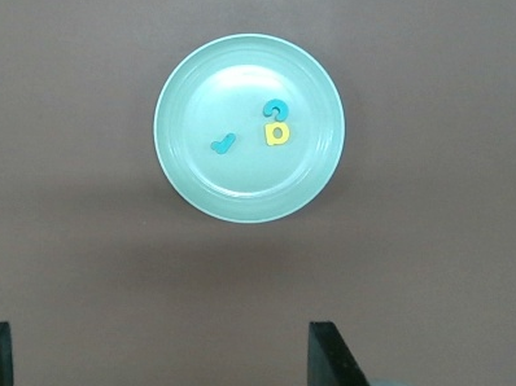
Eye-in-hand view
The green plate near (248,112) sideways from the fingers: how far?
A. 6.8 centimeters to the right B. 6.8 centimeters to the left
A.
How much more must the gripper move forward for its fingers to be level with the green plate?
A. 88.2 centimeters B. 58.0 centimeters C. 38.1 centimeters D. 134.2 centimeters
C.
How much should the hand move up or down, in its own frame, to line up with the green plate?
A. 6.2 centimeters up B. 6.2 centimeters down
A.
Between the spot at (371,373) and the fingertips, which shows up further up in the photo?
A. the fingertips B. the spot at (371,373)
A.
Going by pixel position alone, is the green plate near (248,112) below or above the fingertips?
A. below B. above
B.
